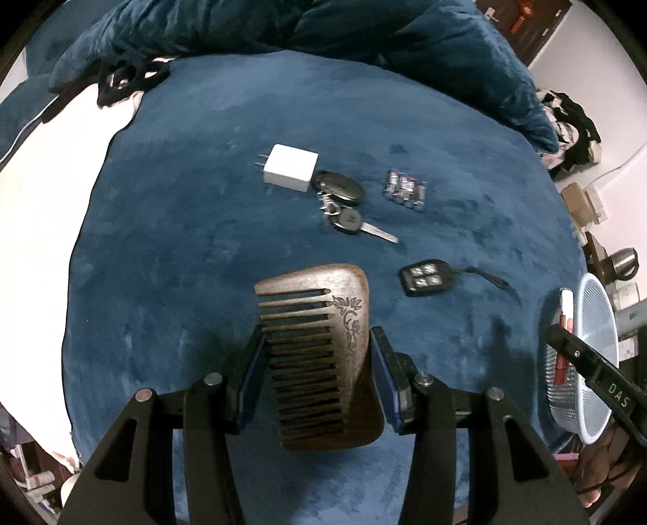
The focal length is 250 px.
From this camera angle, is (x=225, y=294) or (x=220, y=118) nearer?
(x=225, y=294)

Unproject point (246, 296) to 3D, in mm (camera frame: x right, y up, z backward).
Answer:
(-60, -21, -193)

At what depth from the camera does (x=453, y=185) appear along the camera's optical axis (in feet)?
0.996

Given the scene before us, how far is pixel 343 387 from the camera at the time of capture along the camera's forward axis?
0.102 metres

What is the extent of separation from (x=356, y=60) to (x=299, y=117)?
0.344 meters

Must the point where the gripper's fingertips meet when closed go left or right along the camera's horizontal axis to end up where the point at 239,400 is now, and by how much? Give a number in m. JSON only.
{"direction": "left", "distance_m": 0.025}

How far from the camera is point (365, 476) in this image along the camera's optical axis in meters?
0.147

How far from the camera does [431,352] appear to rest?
0.201 metres

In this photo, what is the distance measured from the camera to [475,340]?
212 mm

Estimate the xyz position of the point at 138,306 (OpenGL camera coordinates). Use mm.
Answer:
(-154, -30, -167)

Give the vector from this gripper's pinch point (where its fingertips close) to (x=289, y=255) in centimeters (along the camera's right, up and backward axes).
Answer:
(-2.8, 4.7, -8.4)

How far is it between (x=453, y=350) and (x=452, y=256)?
0.339ft

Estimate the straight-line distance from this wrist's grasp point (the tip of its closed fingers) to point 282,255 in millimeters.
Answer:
101

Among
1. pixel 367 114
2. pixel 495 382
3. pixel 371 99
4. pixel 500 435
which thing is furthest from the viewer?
pixel 371 99

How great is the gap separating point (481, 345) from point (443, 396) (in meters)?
0.198

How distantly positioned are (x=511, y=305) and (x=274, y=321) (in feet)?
0.940

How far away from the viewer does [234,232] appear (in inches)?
8.38

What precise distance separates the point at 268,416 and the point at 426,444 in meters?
0.144

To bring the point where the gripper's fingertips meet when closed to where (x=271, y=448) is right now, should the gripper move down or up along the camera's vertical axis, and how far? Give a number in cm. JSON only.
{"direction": "down", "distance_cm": 9.8}

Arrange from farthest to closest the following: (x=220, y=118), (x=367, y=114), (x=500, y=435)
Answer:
1. (x=367, y=114)
2. (x=220, y=118)
3. (x=500, y=435)

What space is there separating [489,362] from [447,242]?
0.143 meters

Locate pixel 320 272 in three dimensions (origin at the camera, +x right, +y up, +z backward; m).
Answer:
(-0.001, -0.001, -0.112)

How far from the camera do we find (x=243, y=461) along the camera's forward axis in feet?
0.455

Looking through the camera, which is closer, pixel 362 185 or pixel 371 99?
pixel 362 185

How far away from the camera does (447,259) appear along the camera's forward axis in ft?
0.809

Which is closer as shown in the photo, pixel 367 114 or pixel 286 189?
pixel 286 189

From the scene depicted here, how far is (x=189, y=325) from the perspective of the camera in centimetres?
17.2
